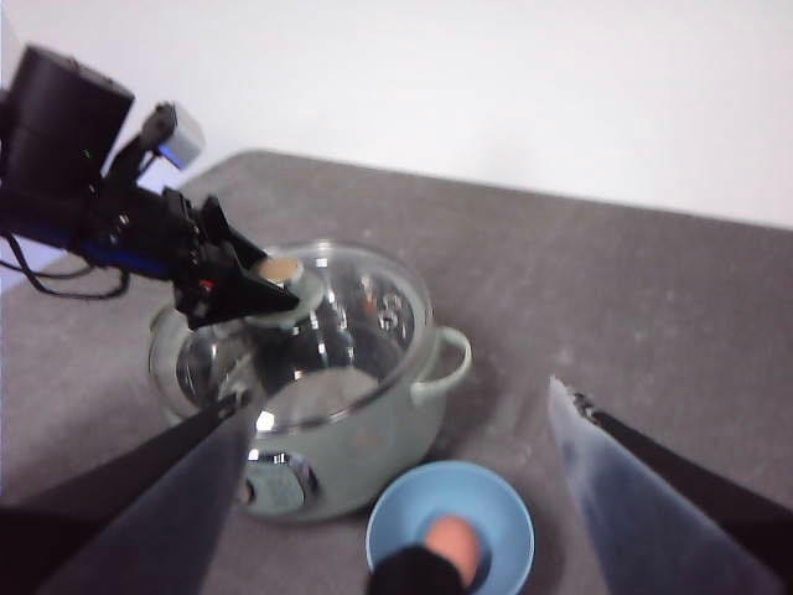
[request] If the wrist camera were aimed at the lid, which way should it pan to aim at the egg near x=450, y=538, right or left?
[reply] Right
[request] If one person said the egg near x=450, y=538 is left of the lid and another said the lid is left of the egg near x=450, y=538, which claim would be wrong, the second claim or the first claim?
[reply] The first claim
